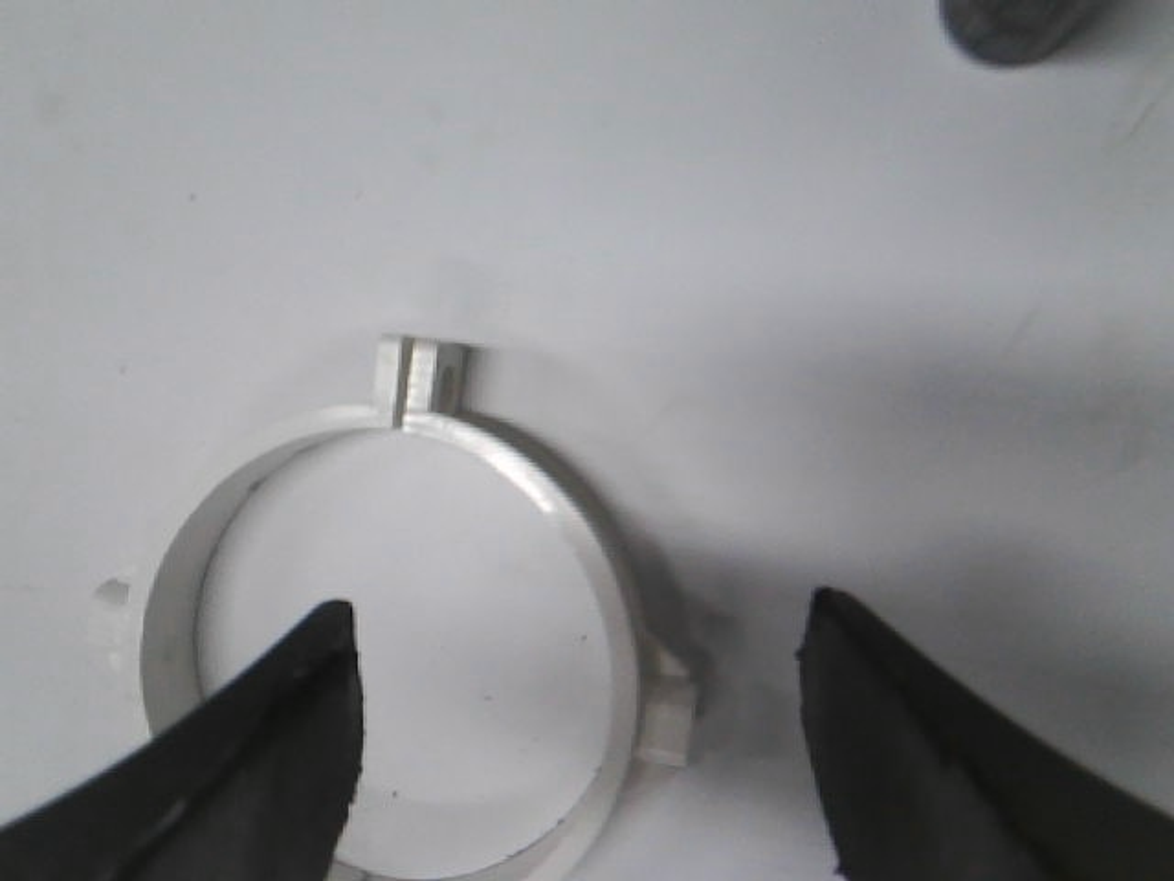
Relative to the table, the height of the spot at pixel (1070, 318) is 0 centimeters.
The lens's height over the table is 21 centimeters.
